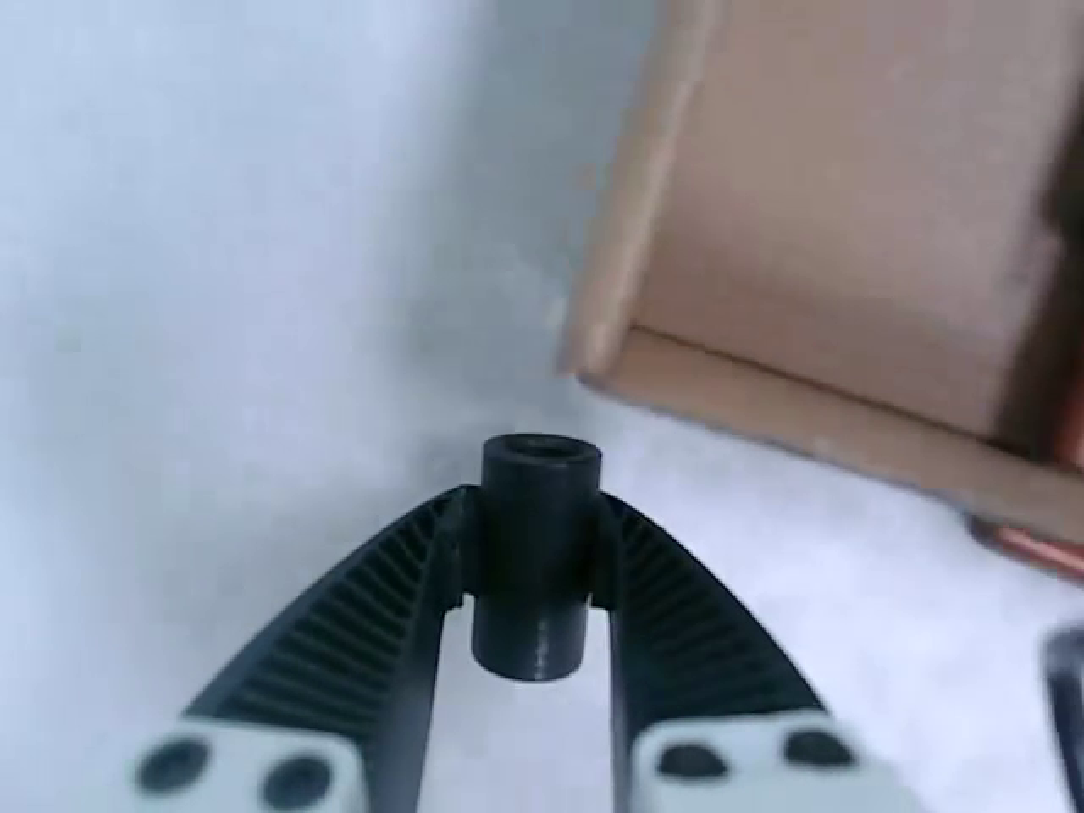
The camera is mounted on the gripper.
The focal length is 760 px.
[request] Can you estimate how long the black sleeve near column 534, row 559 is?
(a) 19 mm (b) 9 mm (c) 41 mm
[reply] c
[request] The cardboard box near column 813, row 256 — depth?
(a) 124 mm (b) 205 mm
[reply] a
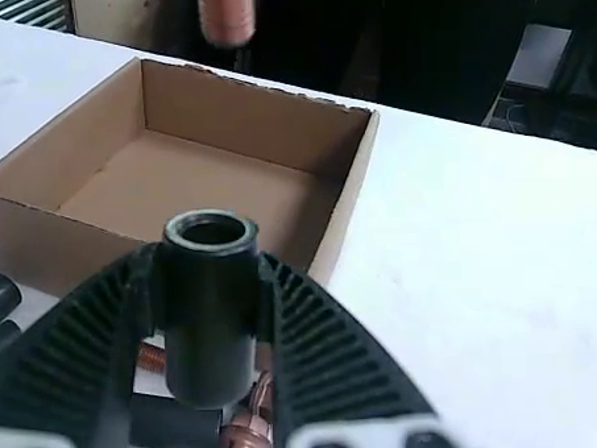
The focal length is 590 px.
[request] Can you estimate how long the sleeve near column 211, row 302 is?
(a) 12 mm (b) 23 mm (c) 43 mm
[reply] c
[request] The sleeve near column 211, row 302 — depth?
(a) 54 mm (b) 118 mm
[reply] b
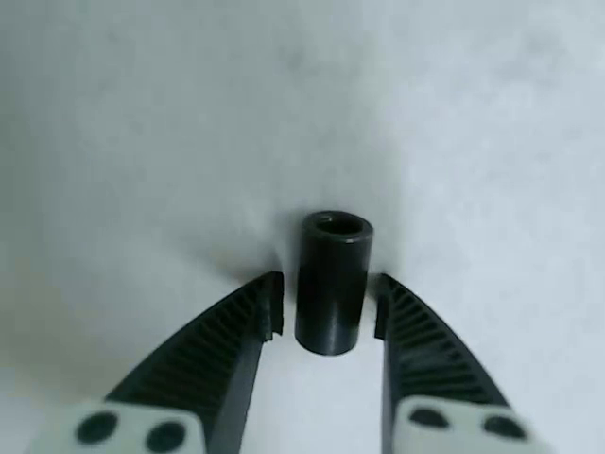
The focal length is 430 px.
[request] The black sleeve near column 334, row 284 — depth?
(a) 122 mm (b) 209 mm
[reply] a
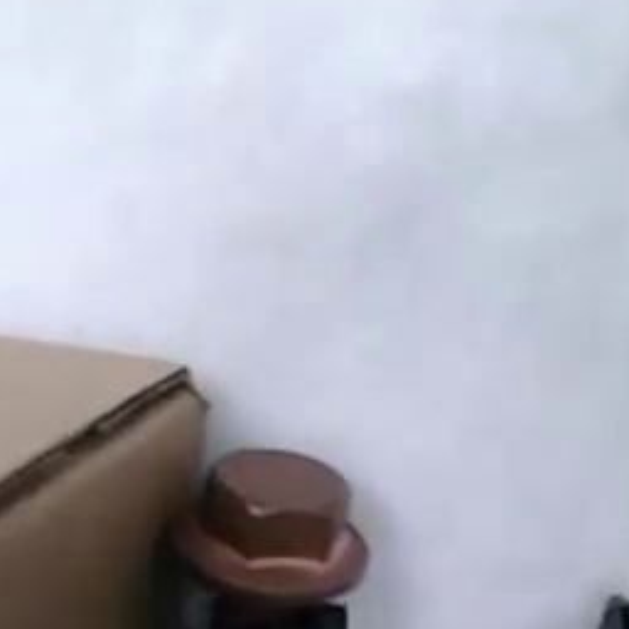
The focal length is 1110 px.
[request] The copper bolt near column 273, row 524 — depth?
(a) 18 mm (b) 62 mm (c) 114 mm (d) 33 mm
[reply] c
